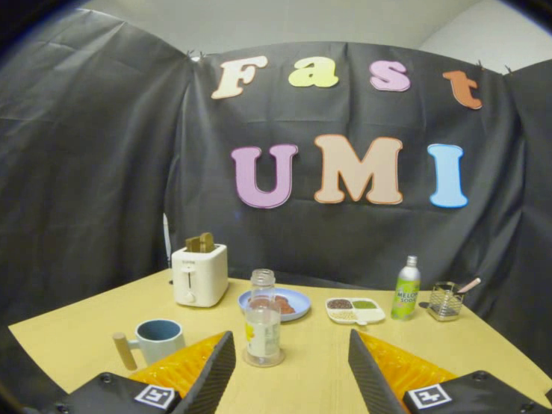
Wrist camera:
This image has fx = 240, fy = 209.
**The blue plate at pixel x=295, y=303 and the white toaster at pixel x=199, y=275: distance? (Unit: cm)**
27.3 cm

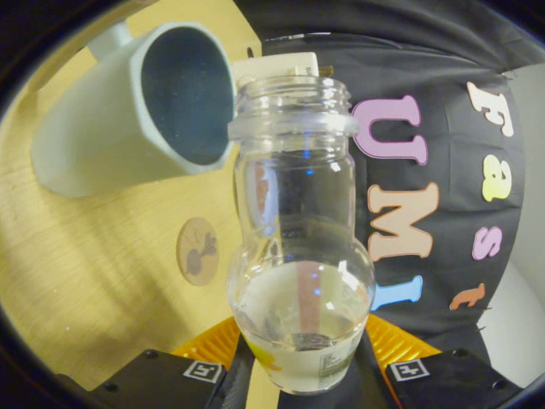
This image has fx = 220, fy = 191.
**The surface at x=304, y=132 and the white tag at pixel x=277, y=66: distance? (Unit: cm)**
33.7 cm

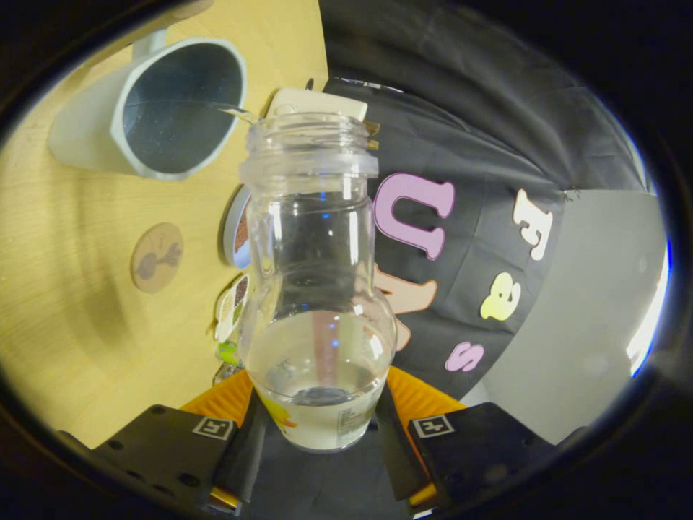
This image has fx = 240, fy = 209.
**The bottle at pixel x=315, y=289 and the surface at x=428, y=339: distance? (Unit: cm)**
98.2 cm

